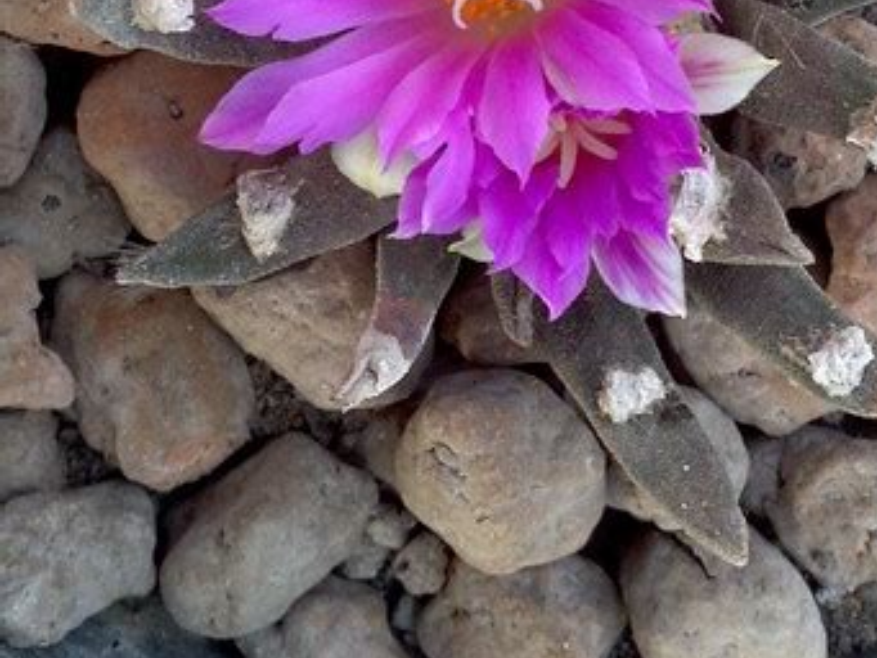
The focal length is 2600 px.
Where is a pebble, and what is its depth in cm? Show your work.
Location: (153, 381)
Opposite edges: (68, 276), (219, 463)
Size in pixels = √((219 - 68)² + (463 - 276)²) = 240 px
Actual size ≈ 2.4 cm
Distance = focal length × actual size / size in pixels = 2600 × 2.4 / 240 = 26.0 cm
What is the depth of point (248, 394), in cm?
26.2
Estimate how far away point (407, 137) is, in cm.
20.0
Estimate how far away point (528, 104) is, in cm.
19.8
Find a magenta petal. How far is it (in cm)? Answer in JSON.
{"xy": [322, 1], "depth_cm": 20.3}
